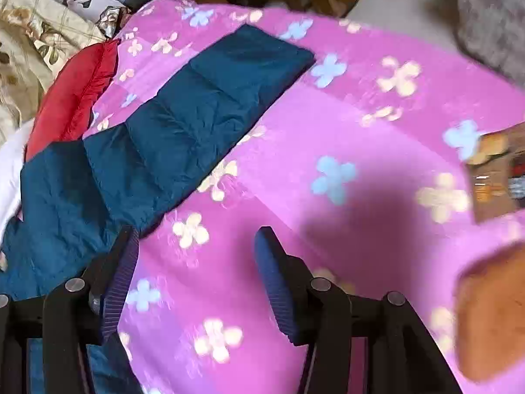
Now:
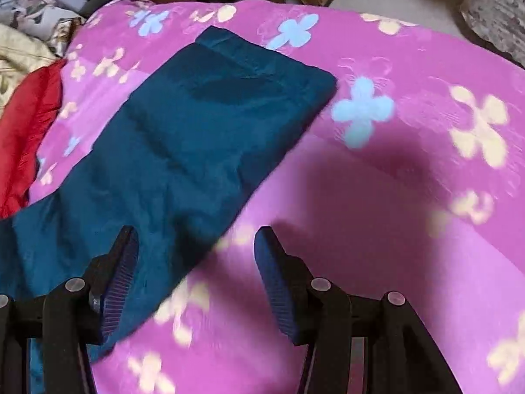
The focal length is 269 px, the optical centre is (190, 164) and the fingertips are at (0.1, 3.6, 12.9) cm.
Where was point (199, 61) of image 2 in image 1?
[238, 44]
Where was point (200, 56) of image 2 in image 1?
[238, 40]
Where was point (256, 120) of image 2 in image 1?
[269, 70]
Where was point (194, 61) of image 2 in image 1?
[234, 43]
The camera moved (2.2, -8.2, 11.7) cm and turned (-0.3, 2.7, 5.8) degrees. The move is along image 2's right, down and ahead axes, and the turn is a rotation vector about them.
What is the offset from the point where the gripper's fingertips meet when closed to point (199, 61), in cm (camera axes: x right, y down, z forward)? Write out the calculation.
Match in image 1: (238, 44)
Lens distortion: too large to triangulate
Depth by eye ≈ 21.4 cm
Right of the camera ≈ 0.8 cm
Down from the camera ≈ -8.6 cm
From the fingertips = (right, down, depth) - fingertips = (0.8, -8.6, 21.4) - (0.1, 3.6, 12.9) = (0.7, -12.2, 8.5) cm
Between the fingers? no
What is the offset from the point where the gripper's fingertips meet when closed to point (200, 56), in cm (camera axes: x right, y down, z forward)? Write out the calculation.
Match in image 1: (238, 40)
Lens distortion: too large to triangulate
Depth by eye ≈ 21.8 cm
Right of the camera ≈ 0.9 cm
Down from the camera ≈ -9.3 cm
From the fingertips = (right, down, depth) - fingertips = (0.9, -9.3, 21.8) - (0.1, 3.6, 12.9) = (0.8, -12.9, 8.9) cm
Between the fingers? no
